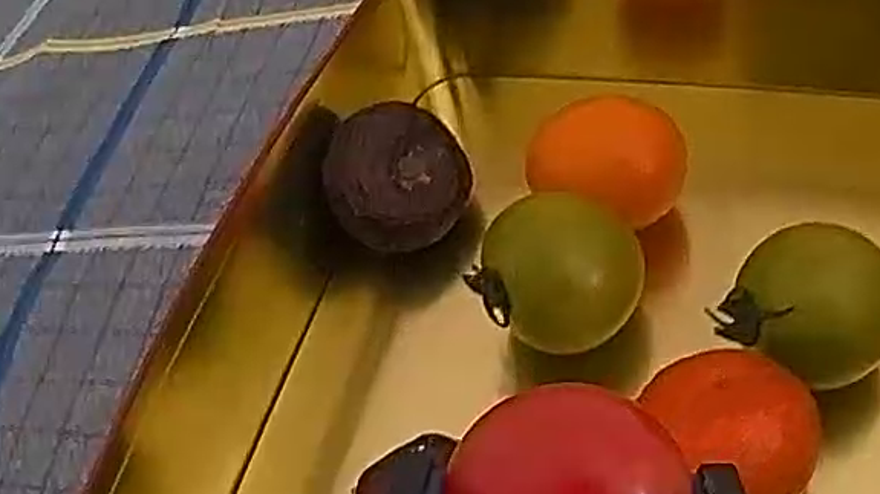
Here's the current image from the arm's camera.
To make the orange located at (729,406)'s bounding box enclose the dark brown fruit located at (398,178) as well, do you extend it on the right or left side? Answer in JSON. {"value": "left"}
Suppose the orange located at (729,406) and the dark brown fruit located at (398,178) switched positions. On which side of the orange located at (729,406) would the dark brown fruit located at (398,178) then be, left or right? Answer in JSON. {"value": "right"}
